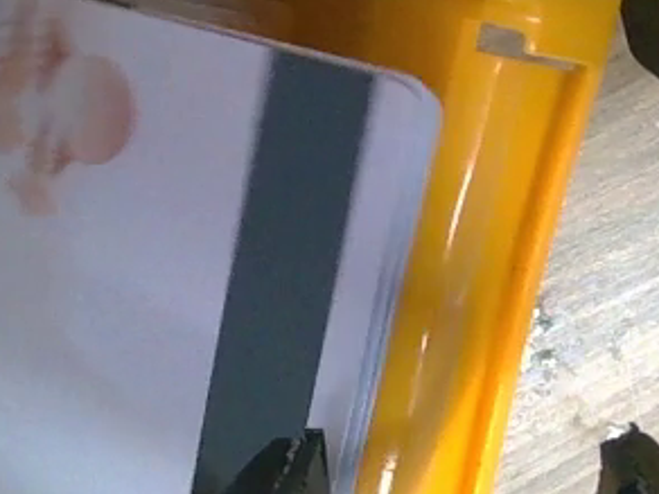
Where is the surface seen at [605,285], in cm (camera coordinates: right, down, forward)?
(4.7, 0.7, 14.7)

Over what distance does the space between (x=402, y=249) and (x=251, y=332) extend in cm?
1.9

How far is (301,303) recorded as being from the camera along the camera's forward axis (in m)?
0.09

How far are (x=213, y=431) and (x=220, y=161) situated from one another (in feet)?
0.10

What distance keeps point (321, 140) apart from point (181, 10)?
0.103 feet

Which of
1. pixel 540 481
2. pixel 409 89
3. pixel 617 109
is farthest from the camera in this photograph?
pixel 540 481

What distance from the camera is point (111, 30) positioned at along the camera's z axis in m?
0.10

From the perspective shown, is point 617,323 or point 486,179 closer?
point 486,179

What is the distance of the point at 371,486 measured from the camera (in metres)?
0.10

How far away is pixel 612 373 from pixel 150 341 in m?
0.09

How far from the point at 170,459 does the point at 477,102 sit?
0.05m

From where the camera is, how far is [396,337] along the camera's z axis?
0.10 meters

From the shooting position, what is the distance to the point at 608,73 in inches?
5.33

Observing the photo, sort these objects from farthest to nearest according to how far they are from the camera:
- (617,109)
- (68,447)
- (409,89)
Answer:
1. (617,109)
2. (68,447)
3. (409,89)

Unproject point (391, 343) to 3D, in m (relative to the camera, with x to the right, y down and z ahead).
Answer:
(0.007, 0.010, 0.096)

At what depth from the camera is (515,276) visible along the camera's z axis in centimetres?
10.4

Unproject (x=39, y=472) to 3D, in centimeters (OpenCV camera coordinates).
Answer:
(-3.5, 2.7, 11.7)

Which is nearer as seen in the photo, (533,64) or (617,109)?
(533,64)

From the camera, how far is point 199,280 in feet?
0.32

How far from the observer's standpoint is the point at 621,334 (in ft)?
0.49

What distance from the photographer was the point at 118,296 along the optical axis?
0.344ft

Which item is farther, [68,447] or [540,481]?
[540,481]
